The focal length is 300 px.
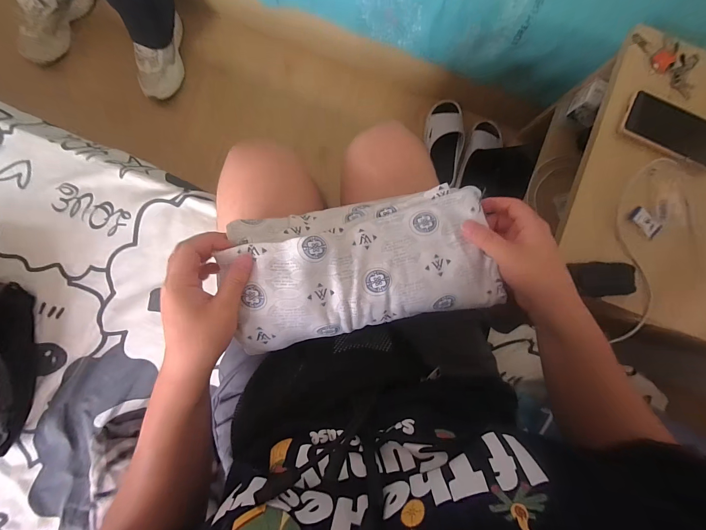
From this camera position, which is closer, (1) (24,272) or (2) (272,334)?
(2) (272,334)

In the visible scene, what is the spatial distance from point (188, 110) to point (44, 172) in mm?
492

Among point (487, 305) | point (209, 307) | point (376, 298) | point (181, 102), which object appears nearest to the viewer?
point (209, 307)

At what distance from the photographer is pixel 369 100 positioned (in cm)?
94.7

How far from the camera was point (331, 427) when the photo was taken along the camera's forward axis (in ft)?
0.889

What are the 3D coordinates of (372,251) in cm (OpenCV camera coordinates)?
(2.0, -1.3, 30.8)

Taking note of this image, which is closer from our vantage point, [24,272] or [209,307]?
[209,307]

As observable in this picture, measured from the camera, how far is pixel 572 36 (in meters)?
0.646

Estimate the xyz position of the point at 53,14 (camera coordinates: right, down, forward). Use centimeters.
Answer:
(-82.7, -69.1, 83.9)

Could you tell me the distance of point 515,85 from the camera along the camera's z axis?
779 mm

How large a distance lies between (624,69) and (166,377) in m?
0.761

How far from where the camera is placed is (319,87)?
3.184ft

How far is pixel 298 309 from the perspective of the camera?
11.44 inches

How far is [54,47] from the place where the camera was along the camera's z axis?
87.4cm

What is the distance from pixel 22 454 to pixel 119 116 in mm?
862

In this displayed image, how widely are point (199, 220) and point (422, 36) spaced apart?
68.4cm

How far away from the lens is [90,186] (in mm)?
549

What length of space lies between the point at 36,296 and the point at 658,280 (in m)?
1.117

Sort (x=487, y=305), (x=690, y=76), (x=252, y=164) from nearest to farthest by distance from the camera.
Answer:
(x=487, y=305)
(x=252, y=164)
(x=690, y=76)

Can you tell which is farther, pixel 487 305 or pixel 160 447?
pixel 487 305

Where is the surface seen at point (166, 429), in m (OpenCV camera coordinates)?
(-0.167, 0.148, 0.272)

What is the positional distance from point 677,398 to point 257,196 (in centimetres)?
86.8

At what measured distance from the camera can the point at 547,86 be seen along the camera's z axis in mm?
742
